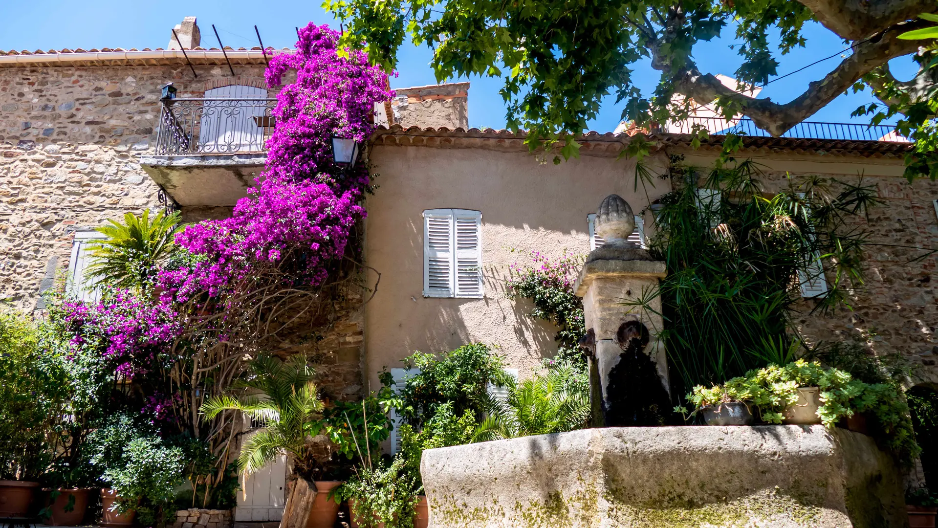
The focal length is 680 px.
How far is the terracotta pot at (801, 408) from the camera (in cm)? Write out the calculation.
Opposite edges: (802, 387), (802, 424)
Real size ≈ 21.4 cm
Size in the image = 424 − 387 = 37 px
Distance from the camera = focal length × real size ÷ size in the image = 680 × 21.4 ÷ 37 = 393.3 cm
